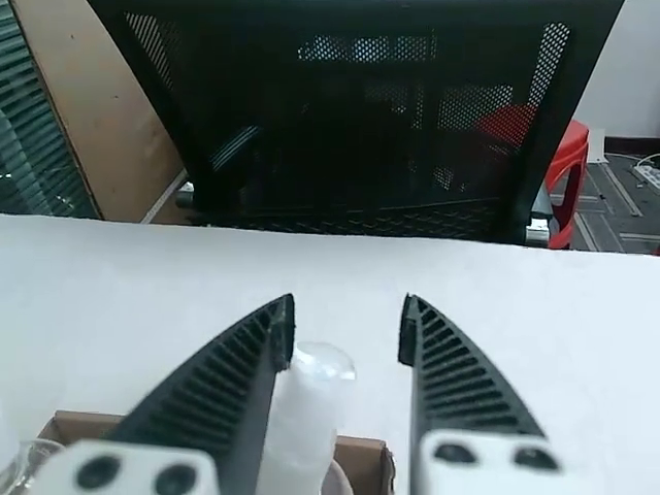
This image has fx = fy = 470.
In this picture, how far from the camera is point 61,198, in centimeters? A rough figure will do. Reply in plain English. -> The range from the camera to point 61,198 is 85 cm.
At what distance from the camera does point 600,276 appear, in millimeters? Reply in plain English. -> Relative to the camera, point 600,276 sits at a depth of 364 mm.
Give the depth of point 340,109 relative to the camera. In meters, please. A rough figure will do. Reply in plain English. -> Point 340,109 has a depth from the camera of 0.51 m.
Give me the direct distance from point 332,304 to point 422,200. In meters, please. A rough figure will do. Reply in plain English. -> The 3D distance between point 332,304 and point 422,200 comes to 0.27 m.
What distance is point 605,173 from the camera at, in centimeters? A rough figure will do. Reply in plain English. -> The camera sees point 605,173 at a depth of 190 cm.
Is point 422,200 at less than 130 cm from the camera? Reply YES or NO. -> YES.
